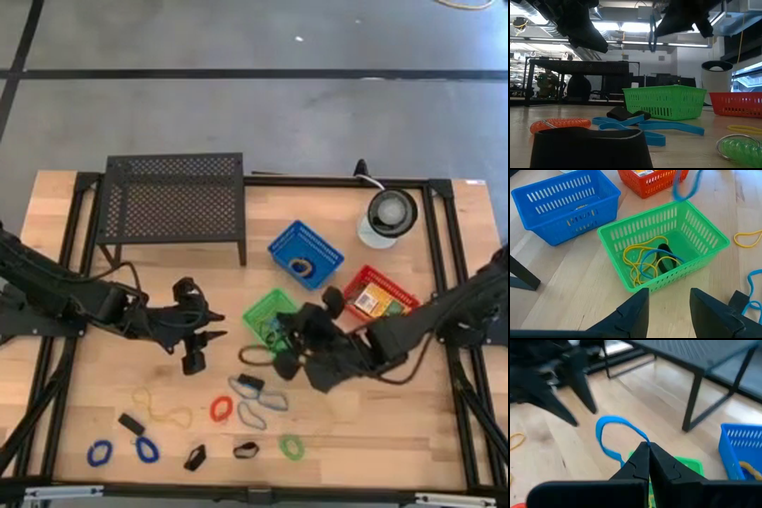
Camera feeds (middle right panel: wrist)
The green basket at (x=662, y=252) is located 17 centimeters from the end effector's fingertips.
